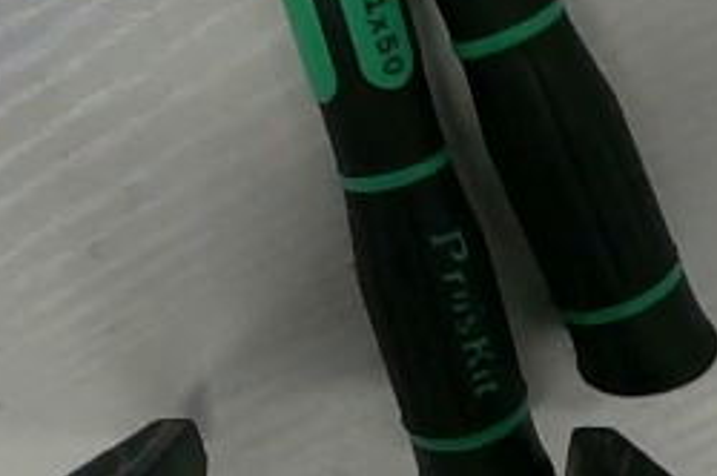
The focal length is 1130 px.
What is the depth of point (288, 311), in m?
0.144
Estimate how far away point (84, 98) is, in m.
0.128
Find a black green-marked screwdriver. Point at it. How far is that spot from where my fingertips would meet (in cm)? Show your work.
Where the fingertips would meet: pixel (383, 447), depth ≈ 14.9 cm
Black green-marked screwdriver: pixel (420, 250), depth ≈ 12.9 cm
Forward = object depth - fingertip depth = 12.9 - 14.9 = -2.0 cm
Right of the fingertips ≈ 0.5 cm
Down from the fingertips ≈ -2.5 cm
Straight-line distance = √(forward² + right² + down²) = √((-2.0)² + 0.5² + (-2.5)²) = 3.2 cm
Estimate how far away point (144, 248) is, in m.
0.138
